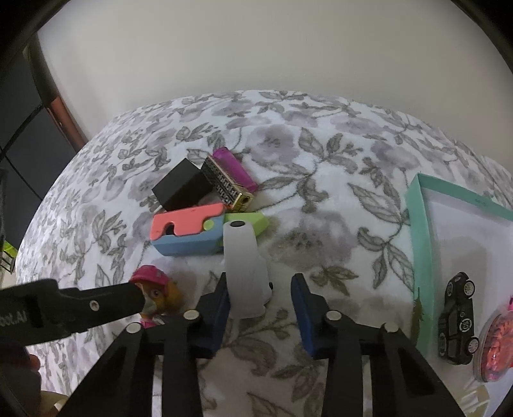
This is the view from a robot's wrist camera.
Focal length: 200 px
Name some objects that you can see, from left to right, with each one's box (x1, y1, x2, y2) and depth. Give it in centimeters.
- black box: [152, 158, 213, 211]; 17.3 cm
- gold harmonica: [201, 155, 254, 212]; 16.3 cm
- purple plastic object: [212, 147, 258, 193]; 21.3 cm
- white plastic object: [223, 220, 272, 319]; 10.7 cm

